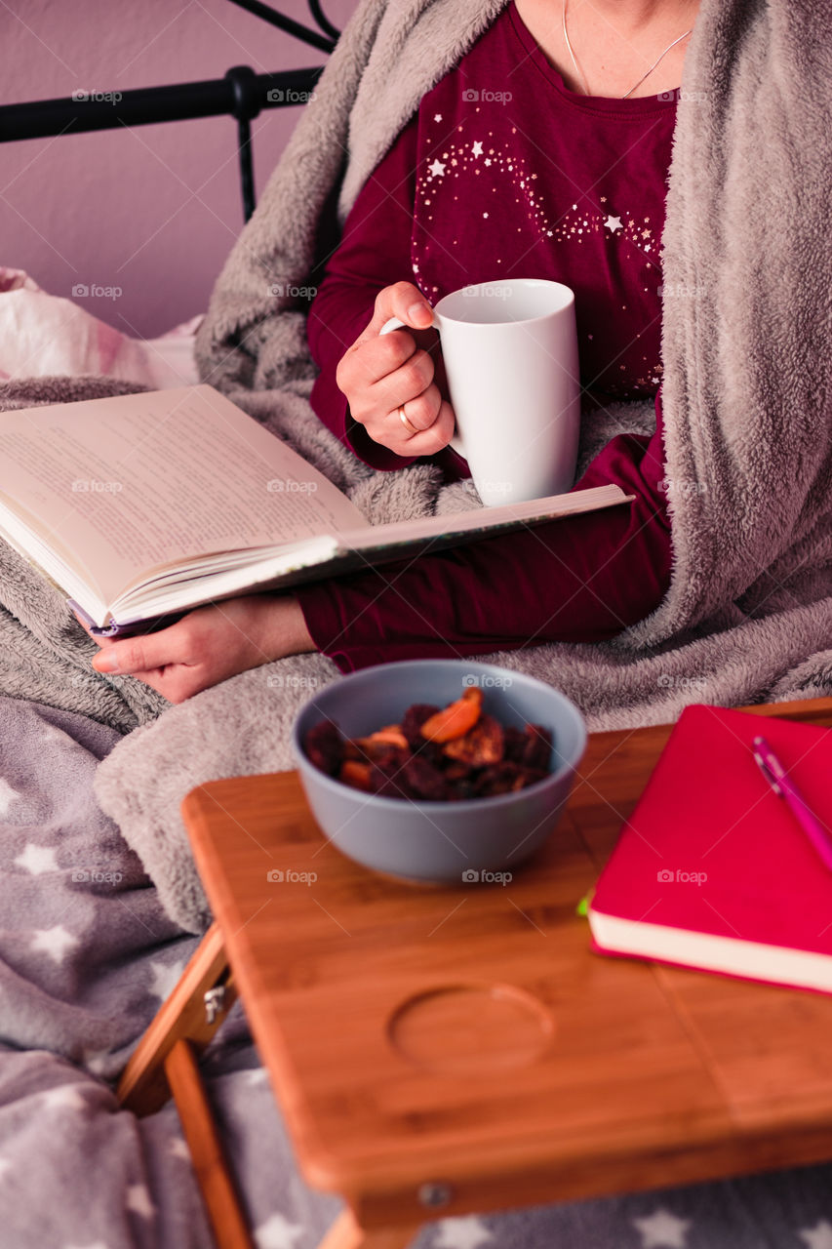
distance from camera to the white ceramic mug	1.130 m
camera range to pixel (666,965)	0.850 m
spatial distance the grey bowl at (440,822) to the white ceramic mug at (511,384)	0.376 m
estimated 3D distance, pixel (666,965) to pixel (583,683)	0.335 m
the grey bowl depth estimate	0.847 m
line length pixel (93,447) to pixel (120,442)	0.020 m
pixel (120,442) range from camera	1.223 m
